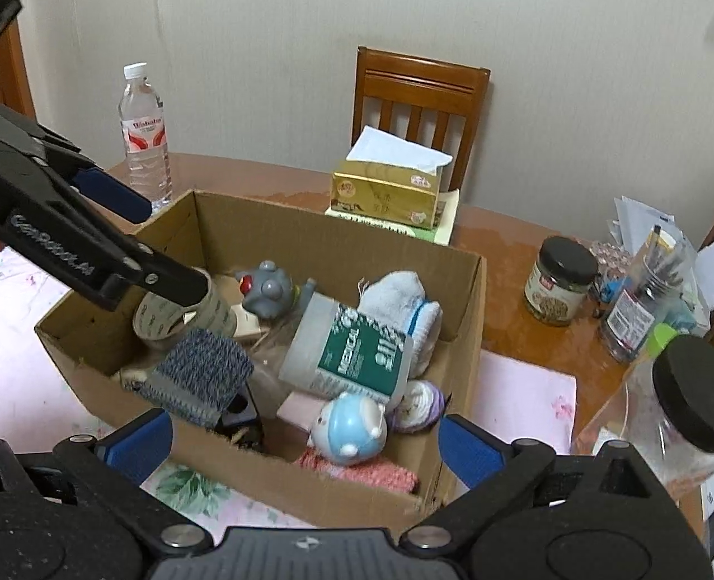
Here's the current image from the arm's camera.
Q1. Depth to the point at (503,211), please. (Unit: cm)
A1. 128.1 cm.

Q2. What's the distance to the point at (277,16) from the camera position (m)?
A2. 1.081 m.

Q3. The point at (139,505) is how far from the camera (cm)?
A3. 5.7 cm.

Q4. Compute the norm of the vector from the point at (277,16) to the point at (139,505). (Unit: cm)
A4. 137.3 cm.

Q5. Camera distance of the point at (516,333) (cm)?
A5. 42.5 cm.

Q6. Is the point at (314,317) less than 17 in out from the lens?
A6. Yes.

